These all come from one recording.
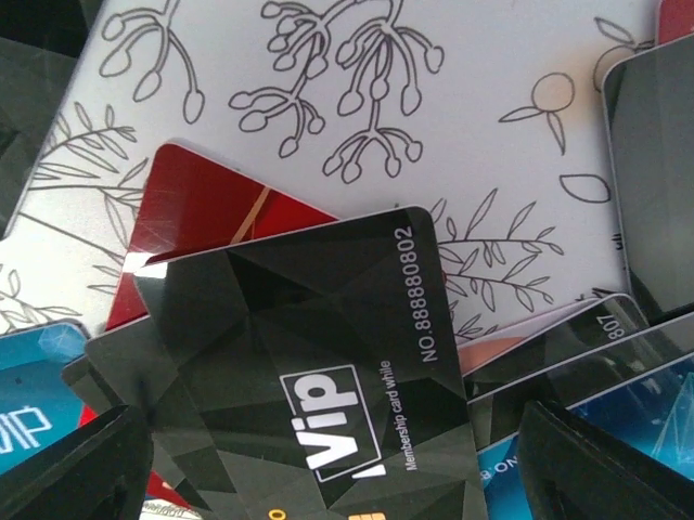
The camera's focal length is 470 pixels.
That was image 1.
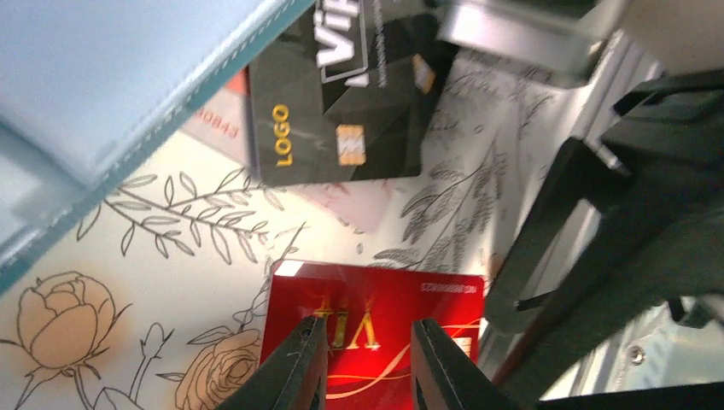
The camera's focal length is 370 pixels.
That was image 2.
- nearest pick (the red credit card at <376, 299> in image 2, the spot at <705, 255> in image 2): spot at <705, 255> in image 2
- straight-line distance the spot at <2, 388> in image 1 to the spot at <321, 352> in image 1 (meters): 0.074
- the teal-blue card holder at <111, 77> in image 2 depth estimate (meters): 0.061
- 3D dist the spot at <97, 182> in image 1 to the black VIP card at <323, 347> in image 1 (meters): 0.049
